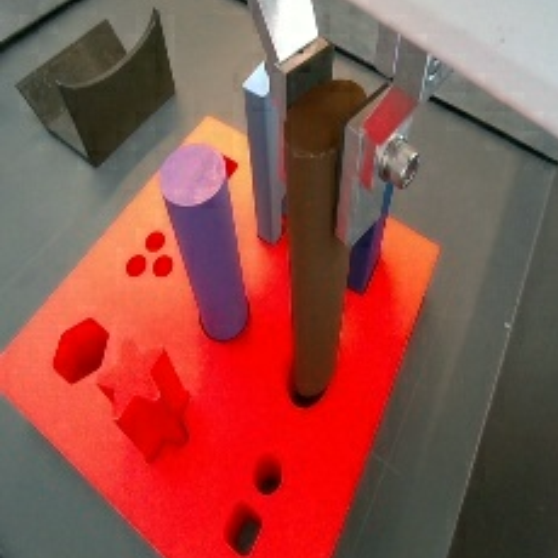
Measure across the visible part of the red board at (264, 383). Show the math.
Physical size ≈ 22.6 cm
Endpoints: (72, 275), (370, 443)
Size in pixels = √((370 - 72)² + (443 - 275)²) = 342 px
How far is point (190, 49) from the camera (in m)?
0.490
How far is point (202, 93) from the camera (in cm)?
45.1
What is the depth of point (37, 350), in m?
0.249
